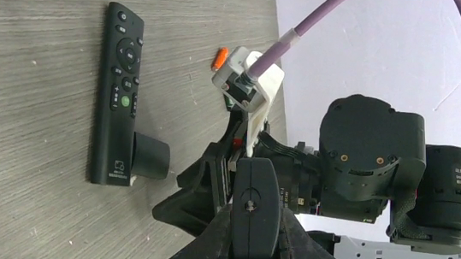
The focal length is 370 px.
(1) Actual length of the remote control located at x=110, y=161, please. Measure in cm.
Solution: Best guess, 14.9 centimeters.
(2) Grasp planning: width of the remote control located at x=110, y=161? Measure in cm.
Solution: Looks like 3.4 centimeters.
